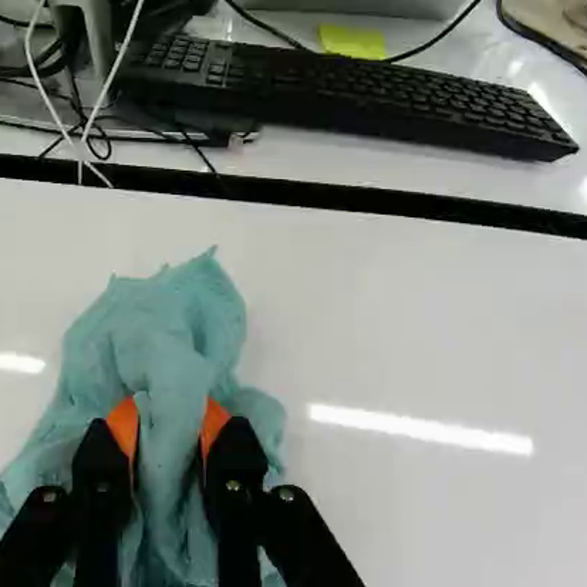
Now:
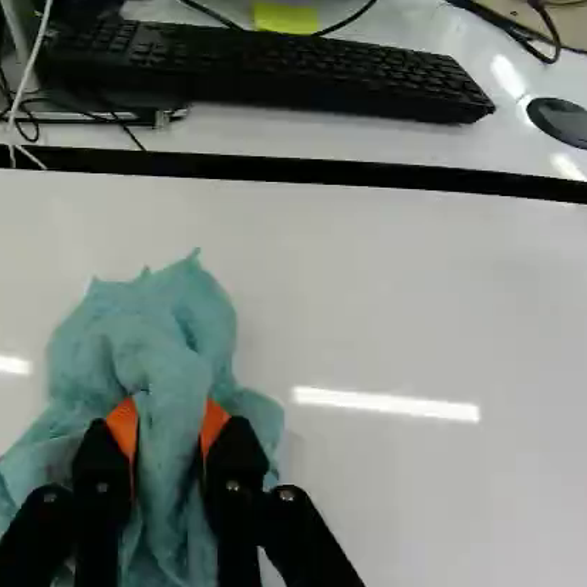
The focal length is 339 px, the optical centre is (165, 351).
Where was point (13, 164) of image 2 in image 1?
[79, 180]
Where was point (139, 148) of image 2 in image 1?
[211, 170]
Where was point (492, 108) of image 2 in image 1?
[575, 148]
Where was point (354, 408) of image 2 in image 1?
[449, 466]
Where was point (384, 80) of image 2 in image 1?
[464, 112]
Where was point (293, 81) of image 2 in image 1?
[372, 109]
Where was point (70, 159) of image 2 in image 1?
[133, 178]
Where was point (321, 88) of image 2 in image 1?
[401, 118]
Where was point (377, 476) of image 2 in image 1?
[476, 544]
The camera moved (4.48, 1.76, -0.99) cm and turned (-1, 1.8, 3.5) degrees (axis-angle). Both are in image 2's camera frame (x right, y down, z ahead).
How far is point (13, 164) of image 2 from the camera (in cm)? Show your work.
Same point in image 1: (79, 180)
Lens distortion: small
Corrected for the turn = (79, 180) rotated by (1, -1.8, -3.5) degrees = (56, 177)
Parallax in x = 56 − 13 = 43 px
Pixels from centre = 56 − 165 = -109 px
Depth = (focal length × move right − pixels from centre × move ahead) ÷ parallax = (339 × 4.48 − (-109) × (-0.99)) ÷ 43 = (1518.72 − 107.91) ÷ 43 = 1410.81 ÷ 43 = 32.8 cm
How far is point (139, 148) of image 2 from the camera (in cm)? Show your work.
Same point in image 1: (211, 170)
Lens distortion: small
Corrected for the turn = (211, 170) rotated by (1, -1.8, -3.5) degrees = (189, 161)
Parallax in x = 189 − 139 = 50 px
Pixels from centre = 189 − 165 = 24 px
Depth = (focal length × move right − pixels from centre × move ahead) ÷ parallax = (339 × 4.48 − 24 × (-0.99)) ÷ 50 = (1518.72 − (-23.76)) ÷ 50 = 1542.48 ÷ 50 = 30.8 cm
